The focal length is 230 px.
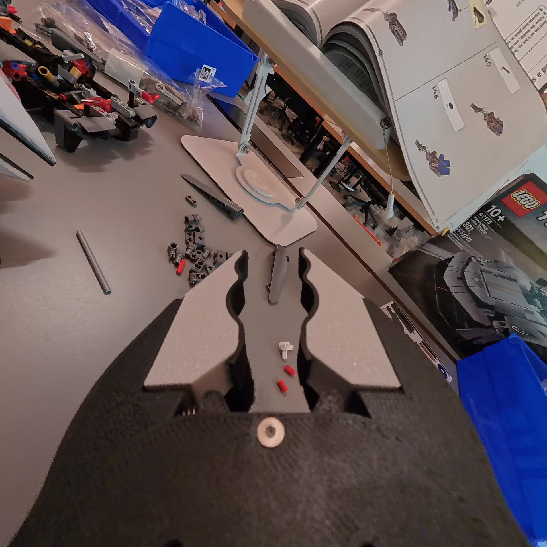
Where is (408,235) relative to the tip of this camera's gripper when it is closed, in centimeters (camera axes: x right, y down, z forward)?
(254.6, -69.5, 416.2)

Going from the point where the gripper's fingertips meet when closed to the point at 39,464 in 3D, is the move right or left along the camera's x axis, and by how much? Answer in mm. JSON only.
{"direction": "left", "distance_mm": 108}

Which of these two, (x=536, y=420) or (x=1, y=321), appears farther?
(x=536, y=420)

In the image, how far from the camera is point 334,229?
0.48 metres

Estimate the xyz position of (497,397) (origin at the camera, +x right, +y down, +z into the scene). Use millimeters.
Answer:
(302, 167, 309)

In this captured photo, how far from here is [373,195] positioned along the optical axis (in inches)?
118.75

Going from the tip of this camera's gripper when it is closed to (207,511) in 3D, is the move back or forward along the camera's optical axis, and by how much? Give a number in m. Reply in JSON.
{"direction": "back", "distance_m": 0.113}

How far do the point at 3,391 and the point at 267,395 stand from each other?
153 mm

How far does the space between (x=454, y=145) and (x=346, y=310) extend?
277 millimetres

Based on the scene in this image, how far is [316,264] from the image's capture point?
0.12 meters

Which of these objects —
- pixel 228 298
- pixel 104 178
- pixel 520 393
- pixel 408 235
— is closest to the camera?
pixel 228 298

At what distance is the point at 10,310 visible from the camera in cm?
13.0

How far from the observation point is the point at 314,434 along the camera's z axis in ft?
0.16

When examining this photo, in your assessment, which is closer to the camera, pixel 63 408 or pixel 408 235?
pixel 63 408

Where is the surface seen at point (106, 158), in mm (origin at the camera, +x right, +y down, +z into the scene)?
(-171, -118, 235)

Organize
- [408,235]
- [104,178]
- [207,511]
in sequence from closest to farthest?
1. [207,511]
2. [104,178]
3. [408,235]

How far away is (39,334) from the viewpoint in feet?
0.43

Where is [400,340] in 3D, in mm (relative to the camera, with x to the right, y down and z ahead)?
(42, 22, 76)

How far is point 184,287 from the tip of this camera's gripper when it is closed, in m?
0.10

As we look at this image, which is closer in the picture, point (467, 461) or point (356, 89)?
point (467, 461)

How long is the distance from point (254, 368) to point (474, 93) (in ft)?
1.22

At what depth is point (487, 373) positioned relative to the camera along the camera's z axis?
0.35 meters

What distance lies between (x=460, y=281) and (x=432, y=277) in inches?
1.78

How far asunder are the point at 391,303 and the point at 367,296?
2.59 inches

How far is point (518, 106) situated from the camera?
26.5 cm

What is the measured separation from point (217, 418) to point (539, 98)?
460 mm

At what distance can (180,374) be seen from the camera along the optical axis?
6.5cm
